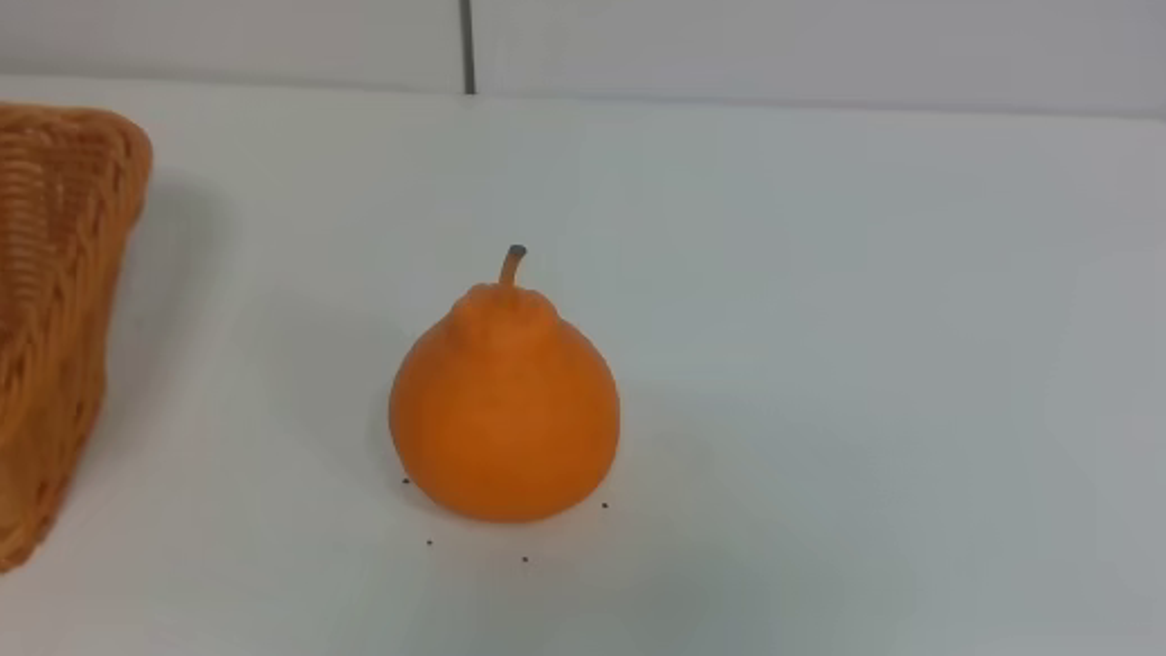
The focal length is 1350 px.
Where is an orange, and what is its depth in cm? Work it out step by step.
Pixel: (508, 403)
Edges: (431, 328), (594, 491)
Size in pixels = √((594 − 431)² + (491 − 328)²) = 231 px
Physical size ≈ 8.3 cm
Depth = focal length × physical size / size in pixels = 1350 × 8.3 / 231 = 48.5 cm
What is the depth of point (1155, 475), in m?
0.50
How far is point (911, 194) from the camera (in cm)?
62.2
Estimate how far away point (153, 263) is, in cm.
62.3
